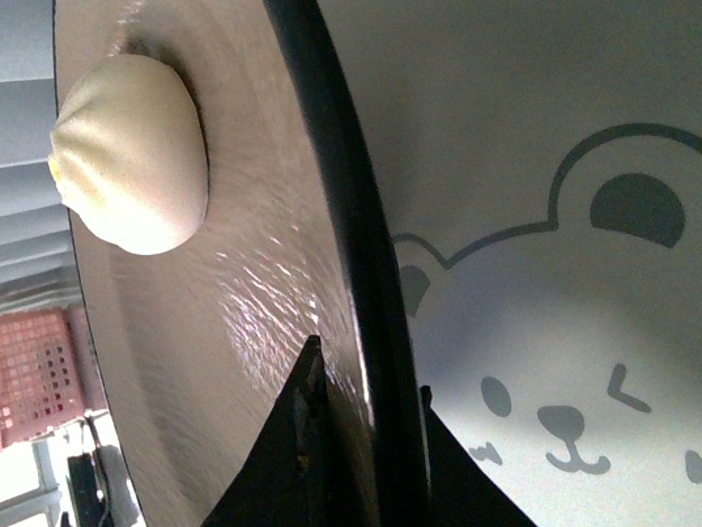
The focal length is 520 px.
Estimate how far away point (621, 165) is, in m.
0.098
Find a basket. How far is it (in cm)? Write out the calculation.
Location: (32, 378)
Edge pixels: (17, 312), (41, 435)
Apparent span = sqrt((41 - 17)^2 + (435 - 312)^2) = 125 px
True span: about 25.0 cm
Depth = focal length * true span / apparent span = 520 * 25.0 / 125 = 104.0 cm
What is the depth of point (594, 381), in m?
0.109
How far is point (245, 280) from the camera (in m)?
0.133
